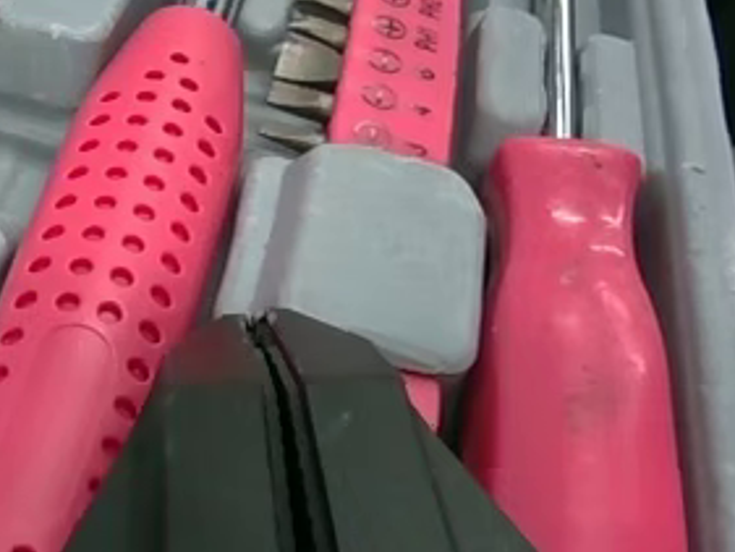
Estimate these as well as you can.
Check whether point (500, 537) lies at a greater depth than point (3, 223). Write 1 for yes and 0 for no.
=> 0
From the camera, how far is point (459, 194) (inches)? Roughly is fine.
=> I'd estimate 5 in.
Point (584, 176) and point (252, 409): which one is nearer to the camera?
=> Point (252, 409) is nearer the lens.
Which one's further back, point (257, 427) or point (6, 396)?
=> Point (6, 396) sits farther back.
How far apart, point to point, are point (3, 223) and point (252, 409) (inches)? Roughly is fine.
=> That's roughly 2 in.
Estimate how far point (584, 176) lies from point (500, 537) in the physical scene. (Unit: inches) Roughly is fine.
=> About 3 in.
